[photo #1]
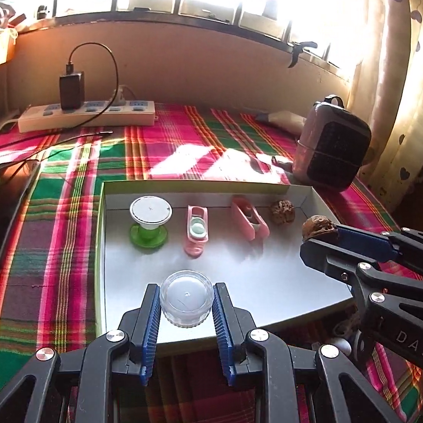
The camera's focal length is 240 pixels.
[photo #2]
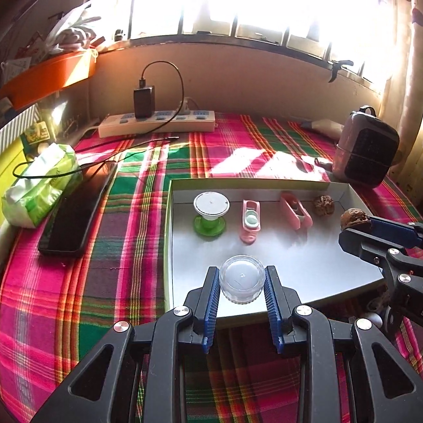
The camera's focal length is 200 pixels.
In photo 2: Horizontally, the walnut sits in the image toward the right.
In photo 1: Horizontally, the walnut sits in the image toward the right.
